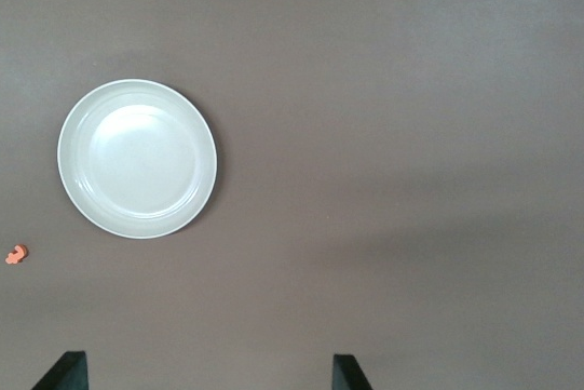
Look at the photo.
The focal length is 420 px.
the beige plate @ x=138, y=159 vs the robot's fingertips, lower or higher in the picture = higher
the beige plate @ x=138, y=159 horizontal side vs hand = left
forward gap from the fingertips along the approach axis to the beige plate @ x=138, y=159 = 38.9 centimetres
